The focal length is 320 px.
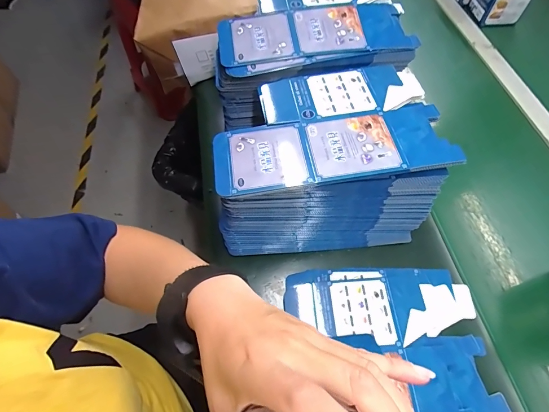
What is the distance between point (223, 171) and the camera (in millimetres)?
318

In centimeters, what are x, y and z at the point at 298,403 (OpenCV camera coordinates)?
(1.0, 8.3, 13.5)

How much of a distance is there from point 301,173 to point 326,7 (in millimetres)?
252

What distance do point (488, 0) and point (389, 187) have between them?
59.0 cm

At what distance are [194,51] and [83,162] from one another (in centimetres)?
106.0

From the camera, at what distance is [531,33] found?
66.6 centimetres

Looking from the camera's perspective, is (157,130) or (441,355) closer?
(441,355)

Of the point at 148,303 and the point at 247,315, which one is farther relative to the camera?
the point at 148,303

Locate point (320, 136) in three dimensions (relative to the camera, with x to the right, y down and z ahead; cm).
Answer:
(4.8, -7.3, 33.5)

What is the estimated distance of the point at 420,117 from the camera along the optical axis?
0.337m

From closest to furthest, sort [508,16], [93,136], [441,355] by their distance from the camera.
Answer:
[441,355], [508,16], [93,136]

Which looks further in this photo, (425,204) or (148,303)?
(425,204)

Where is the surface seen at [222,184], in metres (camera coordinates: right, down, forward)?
(-0.049, -0.021, 0.308)

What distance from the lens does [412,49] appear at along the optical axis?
1.316ft

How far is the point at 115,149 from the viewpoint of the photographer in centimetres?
139.8

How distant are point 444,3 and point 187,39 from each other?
58.6cm

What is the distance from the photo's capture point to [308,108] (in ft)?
1.173

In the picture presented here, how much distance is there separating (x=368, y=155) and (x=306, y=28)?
0.202 m

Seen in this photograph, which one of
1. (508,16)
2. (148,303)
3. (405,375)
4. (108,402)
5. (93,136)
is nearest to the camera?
(405,375)

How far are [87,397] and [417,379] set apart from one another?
0.677ft

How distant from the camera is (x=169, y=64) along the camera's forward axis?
568 mm

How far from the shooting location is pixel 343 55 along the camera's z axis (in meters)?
0.395

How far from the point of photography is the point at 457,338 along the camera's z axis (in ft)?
1.205
